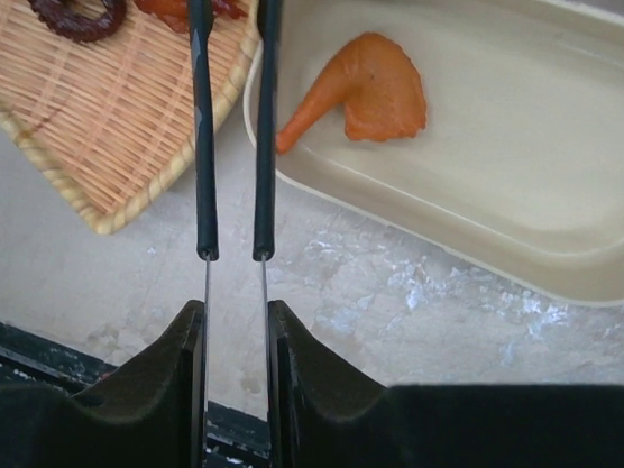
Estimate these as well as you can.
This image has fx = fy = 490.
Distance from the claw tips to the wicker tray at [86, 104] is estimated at 18.8 cm.
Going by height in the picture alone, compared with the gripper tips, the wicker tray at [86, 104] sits higher.
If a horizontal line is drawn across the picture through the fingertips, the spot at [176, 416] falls below it.
